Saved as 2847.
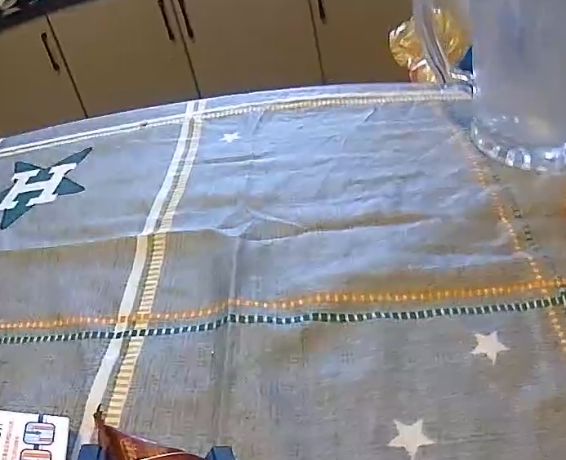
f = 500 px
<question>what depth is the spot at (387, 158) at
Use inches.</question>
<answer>13.0 inches</answer>
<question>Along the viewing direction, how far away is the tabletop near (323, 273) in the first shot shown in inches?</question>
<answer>9.6 inches</answer>
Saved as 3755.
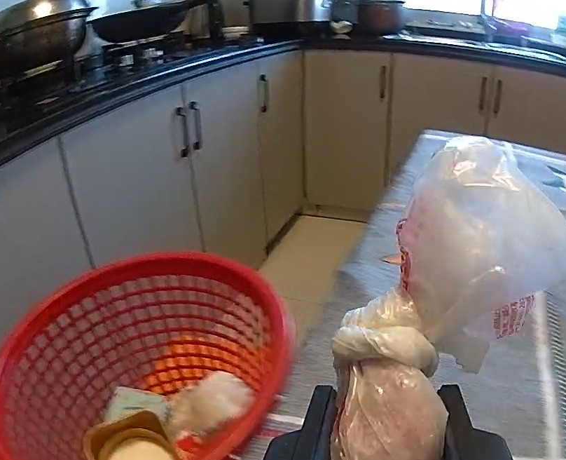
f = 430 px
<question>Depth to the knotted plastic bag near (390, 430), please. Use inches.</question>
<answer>3.4 inches</answer>
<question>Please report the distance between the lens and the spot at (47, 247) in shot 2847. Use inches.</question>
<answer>11.4 inches</answer>
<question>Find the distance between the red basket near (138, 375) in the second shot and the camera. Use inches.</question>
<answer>13.7 inches</answer>
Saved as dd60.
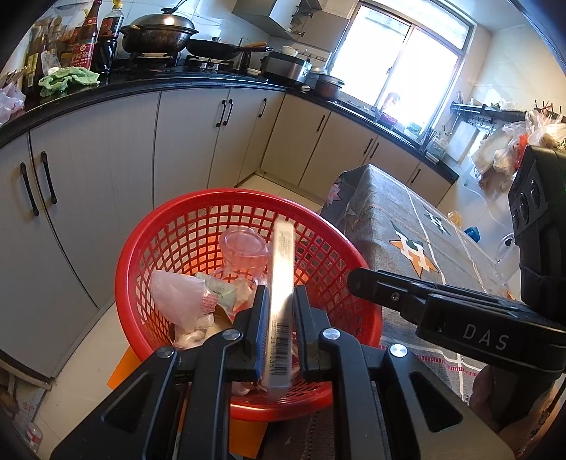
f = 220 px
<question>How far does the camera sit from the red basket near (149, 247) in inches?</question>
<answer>6.0 inches</answer>
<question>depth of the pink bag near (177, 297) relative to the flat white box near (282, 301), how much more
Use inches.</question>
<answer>1.6 inches</answer>
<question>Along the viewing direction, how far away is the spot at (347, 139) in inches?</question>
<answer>55.3 inches</answer>
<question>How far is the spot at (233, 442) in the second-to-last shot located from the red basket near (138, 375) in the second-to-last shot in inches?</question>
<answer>8.1 inches</answer>
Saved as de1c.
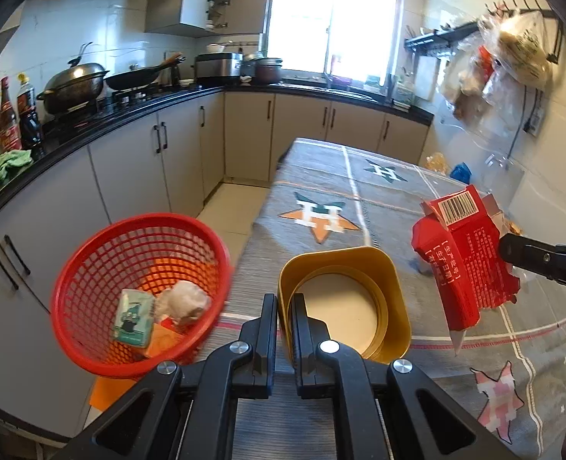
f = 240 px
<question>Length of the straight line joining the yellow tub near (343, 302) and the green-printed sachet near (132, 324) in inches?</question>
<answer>10.5 inches</answer>
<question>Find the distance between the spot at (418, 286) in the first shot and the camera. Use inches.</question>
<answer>9.1 inches</answer>
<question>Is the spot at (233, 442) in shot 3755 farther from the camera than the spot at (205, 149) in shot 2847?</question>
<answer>no</answer>
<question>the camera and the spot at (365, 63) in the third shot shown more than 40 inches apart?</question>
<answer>yes</answer>
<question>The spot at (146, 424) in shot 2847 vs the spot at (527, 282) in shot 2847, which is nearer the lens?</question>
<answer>the spot at (146, 424) in shot 2847</answer>
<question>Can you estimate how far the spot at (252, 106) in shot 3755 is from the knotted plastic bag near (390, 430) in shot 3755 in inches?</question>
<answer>53.4 inches</answer>
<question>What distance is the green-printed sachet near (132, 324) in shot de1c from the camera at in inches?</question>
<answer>9.4 inches</answer>
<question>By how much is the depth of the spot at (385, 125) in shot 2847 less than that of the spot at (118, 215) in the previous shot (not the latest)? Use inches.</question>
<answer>6.6 inches</answer>
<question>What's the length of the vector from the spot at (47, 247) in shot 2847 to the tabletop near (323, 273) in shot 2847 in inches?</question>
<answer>6.8 inches</answer>
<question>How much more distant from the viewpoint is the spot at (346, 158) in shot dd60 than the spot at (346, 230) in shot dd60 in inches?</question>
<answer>44.0 inches</answer>
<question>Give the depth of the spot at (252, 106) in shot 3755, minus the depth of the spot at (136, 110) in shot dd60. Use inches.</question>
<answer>37.6 inches</answer>
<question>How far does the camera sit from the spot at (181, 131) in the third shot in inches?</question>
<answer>25.2 inches</answer>
